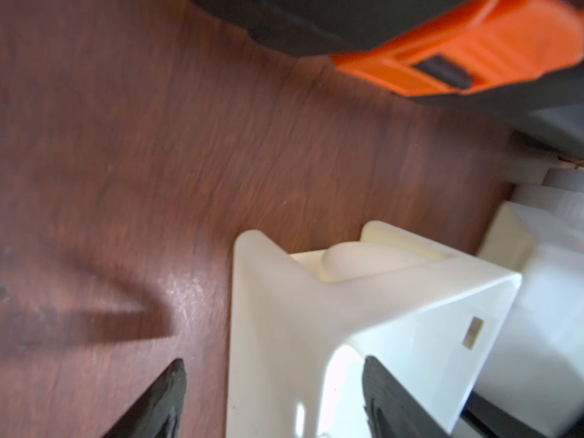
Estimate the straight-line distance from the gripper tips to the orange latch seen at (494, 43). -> About 10.6 cm
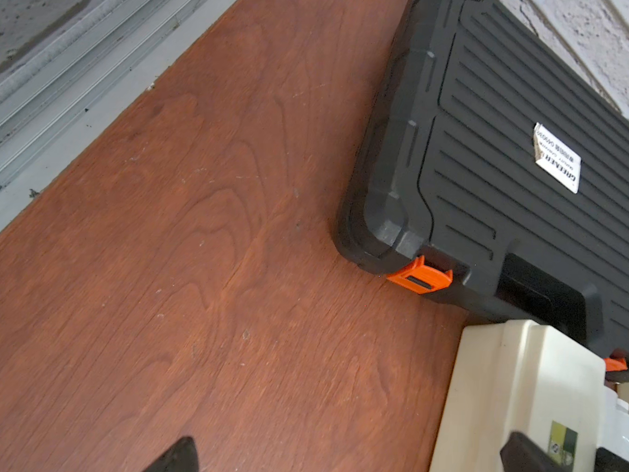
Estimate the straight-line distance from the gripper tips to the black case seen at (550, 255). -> About 24.8 cm
